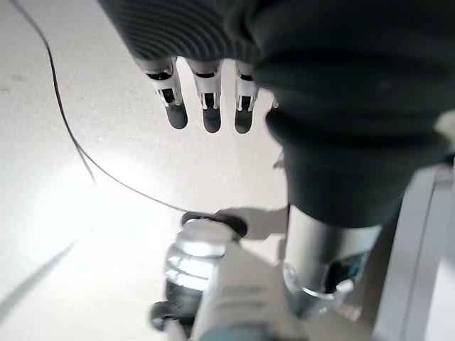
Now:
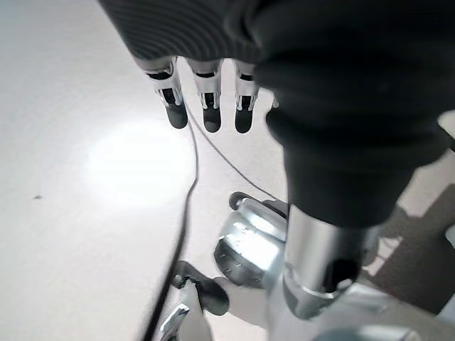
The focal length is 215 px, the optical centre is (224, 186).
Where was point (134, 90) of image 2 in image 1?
[45, 151]
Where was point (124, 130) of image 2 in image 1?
[47, 194]
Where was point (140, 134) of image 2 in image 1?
[66, 192]
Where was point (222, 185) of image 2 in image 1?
[170, 212]
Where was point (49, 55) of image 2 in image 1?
out of view
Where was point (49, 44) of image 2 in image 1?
out of view
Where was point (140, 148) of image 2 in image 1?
[71, 207]
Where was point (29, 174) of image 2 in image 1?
out of view
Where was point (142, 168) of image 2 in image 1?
[80, 225]
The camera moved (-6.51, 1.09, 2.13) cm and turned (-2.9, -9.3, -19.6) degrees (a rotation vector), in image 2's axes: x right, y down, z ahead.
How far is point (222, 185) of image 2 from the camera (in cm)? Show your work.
In image 1: (170, 212)
Lens distortion: small
Corrected for the turn = (170, 212) rotated by (2.9, 9.3, 19.6) degrees = (202, 187)
Parallax in x = 202 - 222 = -20 px
Pixels from centre = 202 - 224 = -22 px
Depth = (focal length * move right - pixels from centre * move ahead) / parallax = (215 * (-6.51) - (-22) * 2.13) / (-20) = (-1399.65 - (-46.86)) / (-20) = -1352.79 / (-20) = 67.6 cm
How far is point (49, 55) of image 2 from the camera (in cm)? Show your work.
In image 1: out of view, so can't triangulate
Estimated depth ≈ 70.6 cm
